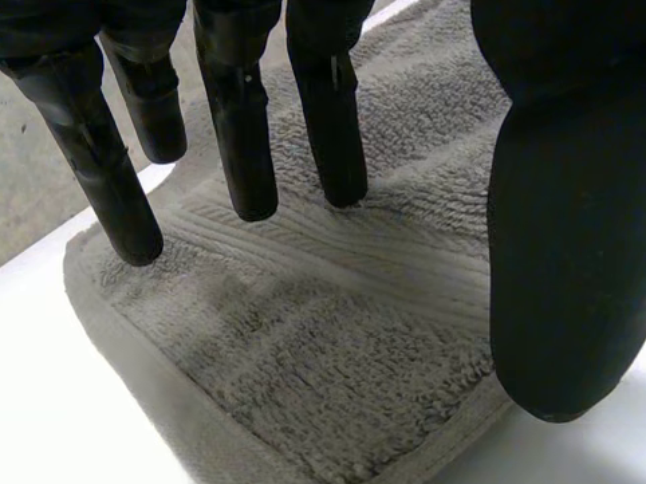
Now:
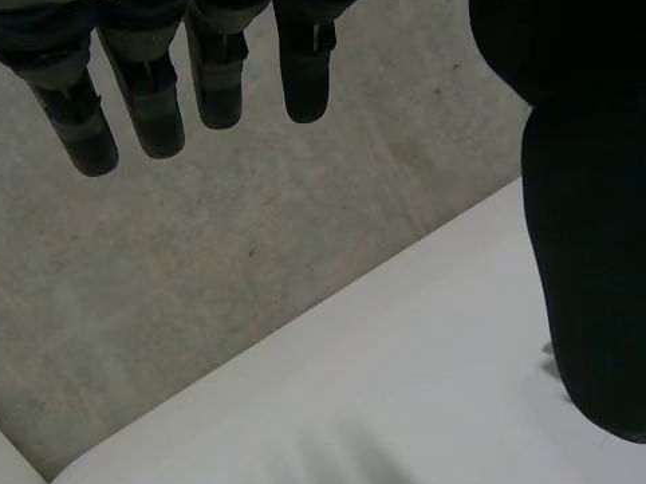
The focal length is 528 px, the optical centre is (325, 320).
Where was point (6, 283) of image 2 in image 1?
out of view
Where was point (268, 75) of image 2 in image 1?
out of view
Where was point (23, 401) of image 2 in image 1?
out of view
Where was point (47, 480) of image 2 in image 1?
out of view
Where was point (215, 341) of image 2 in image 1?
out of view
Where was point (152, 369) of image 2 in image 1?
out of view
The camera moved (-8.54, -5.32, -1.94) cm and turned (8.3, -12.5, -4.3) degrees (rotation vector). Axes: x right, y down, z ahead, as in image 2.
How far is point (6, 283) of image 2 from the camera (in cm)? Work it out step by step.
Match in image 1: out of view, so can't triangulate
Estimated depth: about 58.6 cm
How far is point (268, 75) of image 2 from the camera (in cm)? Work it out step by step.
Match in image 1: out of view, so can't triangulate
Estimated depth: about 61.0 cm
